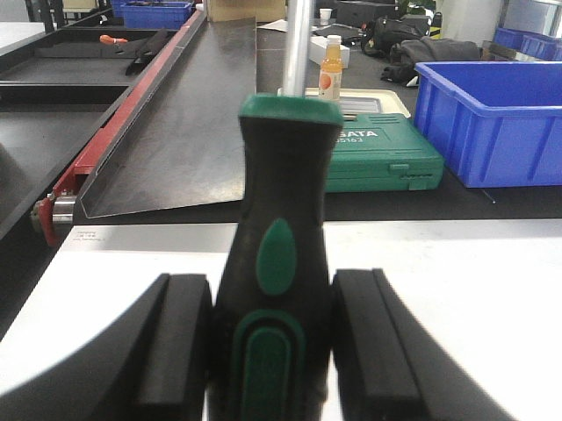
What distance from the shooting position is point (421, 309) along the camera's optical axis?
63.9 centimetres

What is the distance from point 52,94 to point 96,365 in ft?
5.62

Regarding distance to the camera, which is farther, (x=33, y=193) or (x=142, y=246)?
(x=33, y=193)

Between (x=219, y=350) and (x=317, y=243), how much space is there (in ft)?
0.11

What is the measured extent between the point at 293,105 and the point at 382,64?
1785 mm

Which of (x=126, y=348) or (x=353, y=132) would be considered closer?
(x=126, y=348)

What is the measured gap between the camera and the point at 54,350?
1.858ft

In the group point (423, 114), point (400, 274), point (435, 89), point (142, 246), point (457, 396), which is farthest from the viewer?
point (423, 114)

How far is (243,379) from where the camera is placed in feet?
0.32

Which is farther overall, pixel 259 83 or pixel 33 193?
pixel 259 83

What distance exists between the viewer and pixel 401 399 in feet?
0.23

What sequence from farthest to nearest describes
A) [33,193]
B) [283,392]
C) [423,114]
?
[423,114] → [33,193] → [283,392]

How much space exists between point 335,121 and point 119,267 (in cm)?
67.8

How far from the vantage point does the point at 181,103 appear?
1.23 m

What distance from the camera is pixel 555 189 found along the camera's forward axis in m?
0.89

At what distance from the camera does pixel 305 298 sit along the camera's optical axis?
9.8 cm

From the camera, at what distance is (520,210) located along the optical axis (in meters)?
0.85

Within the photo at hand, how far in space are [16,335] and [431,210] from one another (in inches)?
28.40

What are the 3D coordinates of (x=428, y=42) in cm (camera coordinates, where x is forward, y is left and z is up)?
(153.3, -55.2, 52.8)

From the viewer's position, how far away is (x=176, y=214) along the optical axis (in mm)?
828

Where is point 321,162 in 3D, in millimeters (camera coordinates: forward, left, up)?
(99, -12, 7)

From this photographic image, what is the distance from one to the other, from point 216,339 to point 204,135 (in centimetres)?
94.6

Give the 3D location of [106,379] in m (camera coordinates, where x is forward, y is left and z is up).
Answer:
(0.071, 0.026, -0.030)
